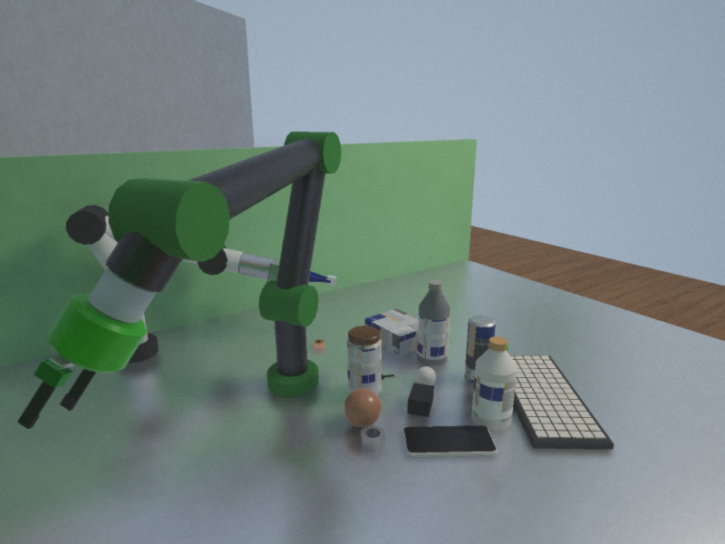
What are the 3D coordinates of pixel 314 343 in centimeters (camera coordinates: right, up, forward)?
(-11.2, -16.7, 112.5)

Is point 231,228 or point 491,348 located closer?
point 491,348

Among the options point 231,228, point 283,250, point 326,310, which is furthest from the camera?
point 326,310

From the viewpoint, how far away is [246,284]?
1331 mm

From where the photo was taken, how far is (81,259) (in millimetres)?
1085

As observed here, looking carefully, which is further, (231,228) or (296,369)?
(231,228)

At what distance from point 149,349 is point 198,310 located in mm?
216

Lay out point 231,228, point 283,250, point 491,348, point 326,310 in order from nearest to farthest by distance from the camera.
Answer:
1. point 491,348
2. point 283,250
3. point 231,228
4. point 326,310

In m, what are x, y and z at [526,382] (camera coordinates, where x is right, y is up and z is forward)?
(0.325, -0.219, 0.952)

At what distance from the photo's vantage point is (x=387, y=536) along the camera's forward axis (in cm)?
62.4

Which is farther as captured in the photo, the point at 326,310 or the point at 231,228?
the point at 326,310

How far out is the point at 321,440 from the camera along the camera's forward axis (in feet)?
2.656

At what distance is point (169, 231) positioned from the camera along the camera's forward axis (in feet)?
1.466

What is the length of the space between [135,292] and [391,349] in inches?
28.09

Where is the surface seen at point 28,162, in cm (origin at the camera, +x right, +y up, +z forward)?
(-68.6, 22.4, 98.5)

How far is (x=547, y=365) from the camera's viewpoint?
1.015 metres

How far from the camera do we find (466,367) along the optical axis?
0.983 m

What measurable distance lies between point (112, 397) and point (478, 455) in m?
0.693

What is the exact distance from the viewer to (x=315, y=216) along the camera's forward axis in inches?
36.18

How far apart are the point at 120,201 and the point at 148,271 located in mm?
74

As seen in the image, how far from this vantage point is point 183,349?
1126 millimetres

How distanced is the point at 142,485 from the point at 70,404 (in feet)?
0.835

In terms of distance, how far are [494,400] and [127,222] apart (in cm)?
63.2
